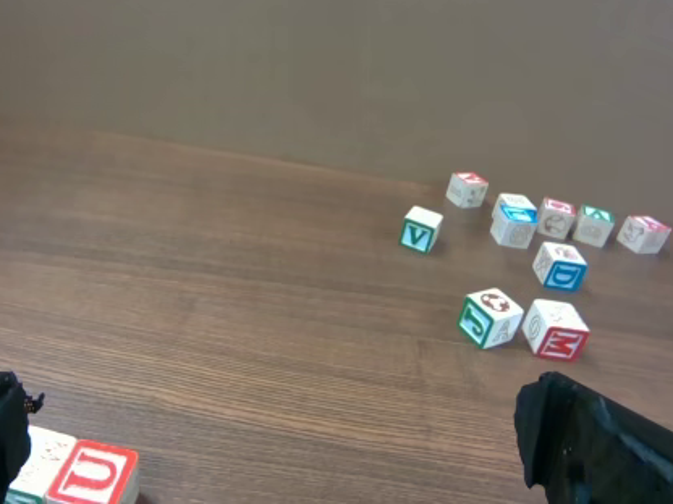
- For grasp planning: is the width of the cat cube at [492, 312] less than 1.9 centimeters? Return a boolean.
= False
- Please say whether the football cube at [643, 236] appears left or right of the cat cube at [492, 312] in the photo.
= right
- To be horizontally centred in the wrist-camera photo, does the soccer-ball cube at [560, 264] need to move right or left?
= left
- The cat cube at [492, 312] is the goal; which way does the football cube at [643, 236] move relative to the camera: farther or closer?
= closer
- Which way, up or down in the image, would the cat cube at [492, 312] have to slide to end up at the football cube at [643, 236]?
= up
